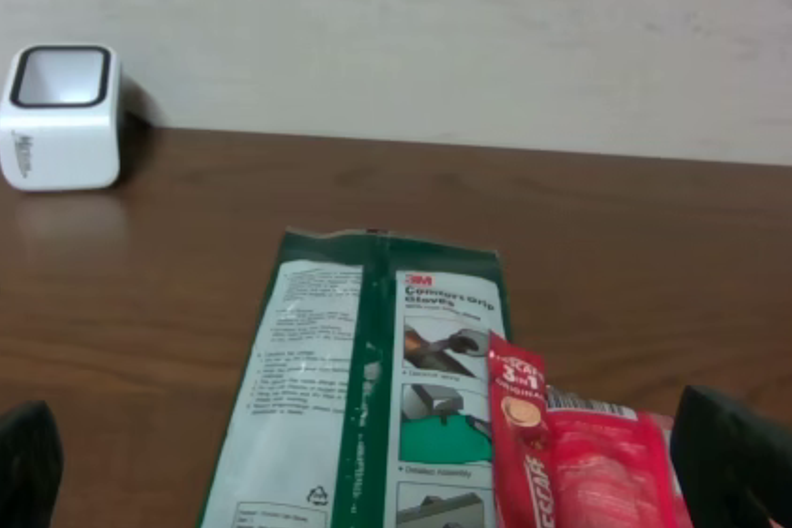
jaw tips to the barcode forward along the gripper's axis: 15.2 centimetres
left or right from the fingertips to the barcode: Right
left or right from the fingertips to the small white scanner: Left
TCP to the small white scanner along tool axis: 37.3 centimetres
